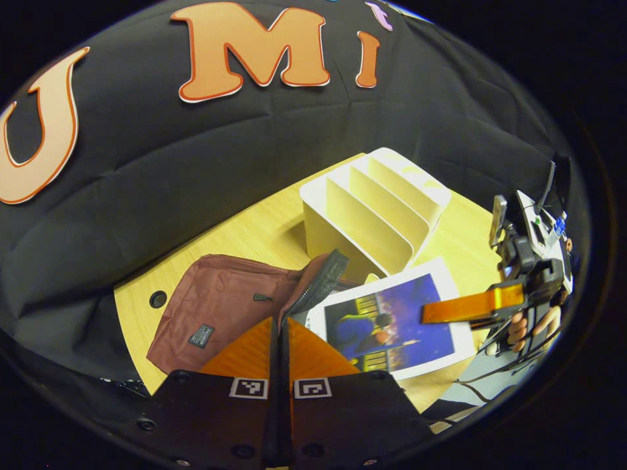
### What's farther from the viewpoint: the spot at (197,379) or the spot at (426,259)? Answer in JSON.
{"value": "spot at (426,259)"}

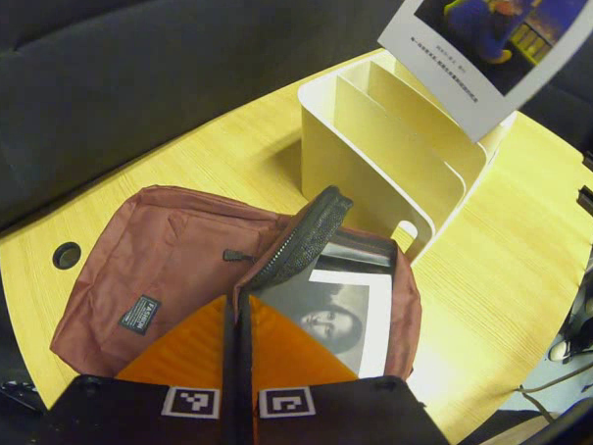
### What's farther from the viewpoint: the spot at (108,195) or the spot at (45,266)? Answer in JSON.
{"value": "spot at (108,195)"}

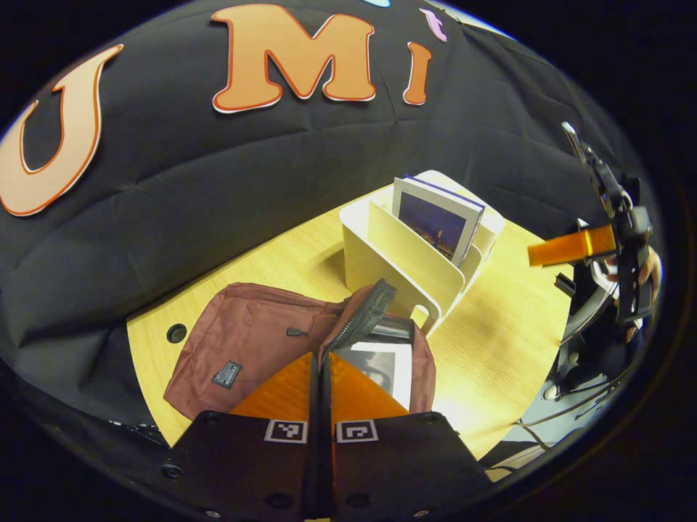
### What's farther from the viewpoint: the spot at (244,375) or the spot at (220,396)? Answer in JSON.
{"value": "spot at (244,375)"}

